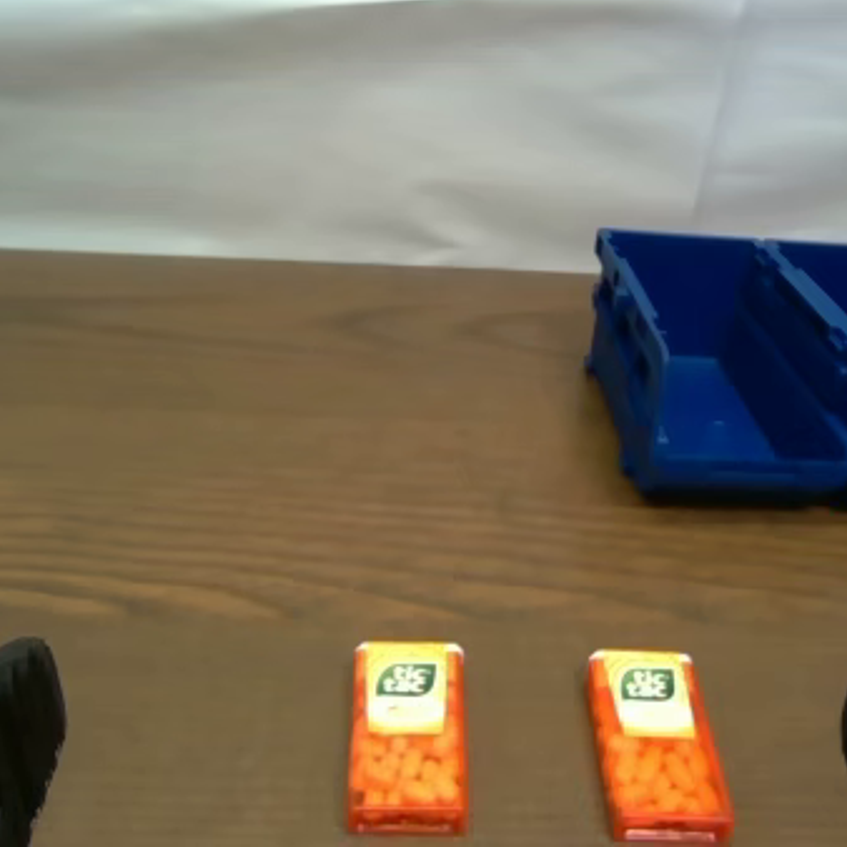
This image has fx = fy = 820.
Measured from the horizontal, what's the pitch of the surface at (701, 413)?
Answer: 2 deg
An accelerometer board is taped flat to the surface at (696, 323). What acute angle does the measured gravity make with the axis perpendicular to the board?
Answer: 86 deg
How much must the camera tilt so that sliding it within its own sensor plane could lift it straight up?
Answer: 35 deg
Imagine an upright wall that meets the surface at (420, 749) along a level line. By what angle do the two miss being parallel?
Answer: 88 deg
